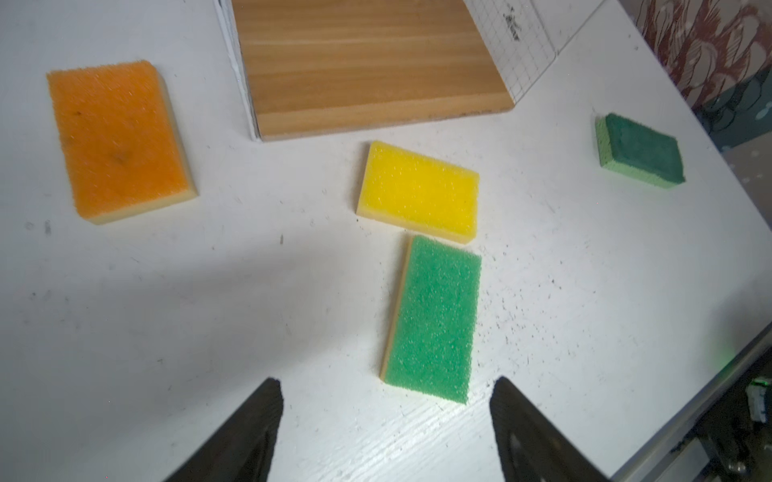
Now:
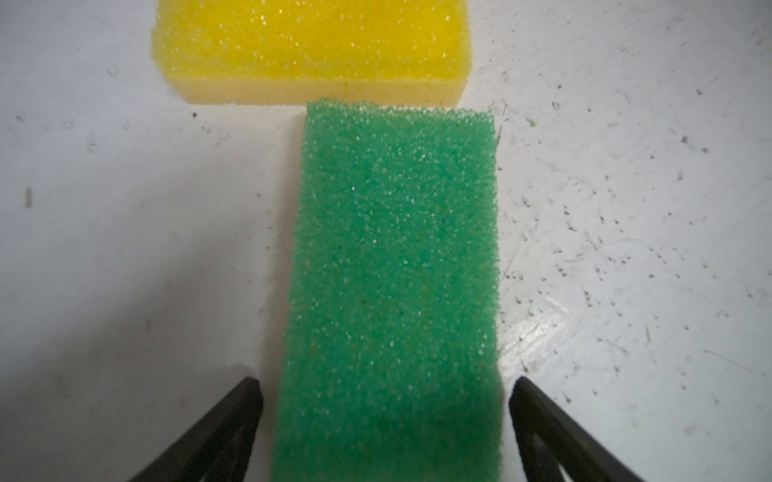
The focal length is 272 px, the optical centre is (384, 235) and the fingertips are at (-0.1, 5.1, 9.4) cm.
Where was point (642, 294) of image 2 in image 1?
[528, 343]
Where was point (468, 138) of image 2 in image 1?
[471, 264]
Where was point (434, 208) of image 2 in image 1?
[456, 288]
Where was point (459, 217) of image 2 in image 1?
[464, 294]
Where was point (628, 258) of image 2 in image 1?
[524, 326]
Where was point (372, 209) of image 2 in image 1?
[434, 283]
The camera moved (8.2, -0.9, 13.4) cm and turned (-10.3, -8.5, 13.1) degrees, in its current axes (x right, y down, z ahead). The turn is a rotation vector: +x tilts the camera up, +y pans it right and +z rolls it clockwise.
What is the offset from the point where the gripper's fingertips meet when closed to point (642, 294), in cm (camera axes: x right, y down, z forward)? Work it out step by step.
In image 1: (528, 343)
Lens distortion: small
Corrected for the turn = (528, 343) rotated by (10.3, 8.5, -13.1) degrees = (593, 257)
Shift in x = 593 − 642 = -49 px
Pixels from centre = 593 − 384 = 209 px
Depth = (focal length × move right − pixels from centre × move ahead) / shift = (272 × 8.2 − 209 × 13.4) / (-49) = (2230.4 − 2800.6) / (-49) = -570.2 / (-49) = 11.6 cm
Right of the camera ≈ 11.1 cm
Down from the camera ≈ 2.4 cm
From the fingertips = (right, down, depth) − fingertips = (11.1, 2.4, 11.6) − (-0.1, 5.1, 9.4) = (11.2, -2.7, 2.2) cm
Between the fingers? no
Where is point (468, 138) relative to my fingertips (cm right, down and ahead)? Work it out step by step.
In image 1: (471, 264)
Lens distortion: small, but non-square pixels can throw off triangulation
Depth ≈ 9.5 cm
Right of the camera ≈ 2.9 cm
Down from the camera ≈ -3.2 cm
From the fingertips = (right, down, depth) − fingertips = (2.9, -3.2, 9.5) − (-0.1, 5.1, 9.4) = (3.0, -8.3, 0.1) cm
Between the fingers? no
